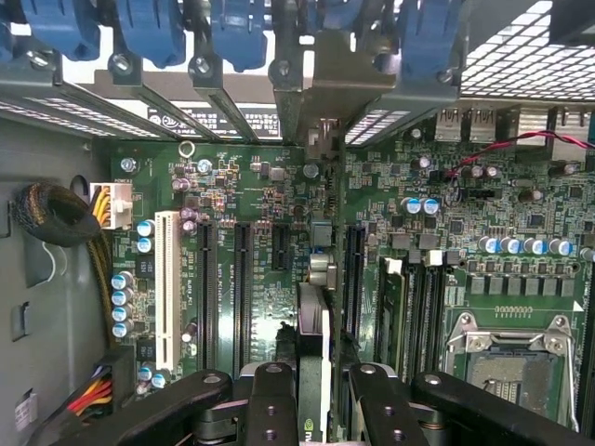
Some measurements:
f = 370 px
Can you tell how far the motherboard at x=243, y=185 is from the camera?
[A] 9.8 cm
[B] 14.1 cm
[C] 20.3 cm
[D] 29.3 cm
C
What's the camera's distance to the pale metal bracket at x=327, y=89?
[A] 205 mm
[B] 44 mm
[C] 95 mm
C
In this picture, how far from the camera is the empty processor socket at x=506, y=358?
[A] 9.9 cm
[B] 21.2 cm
B
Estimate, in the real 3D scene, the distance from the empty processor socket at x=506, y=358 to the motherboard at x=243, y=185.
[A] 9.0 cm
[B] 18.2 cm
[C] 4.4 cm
B
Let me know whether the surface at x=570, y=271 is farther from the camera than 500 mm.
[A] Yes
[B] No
B
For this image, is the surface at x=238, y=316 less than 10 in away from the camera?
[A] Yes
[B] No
A
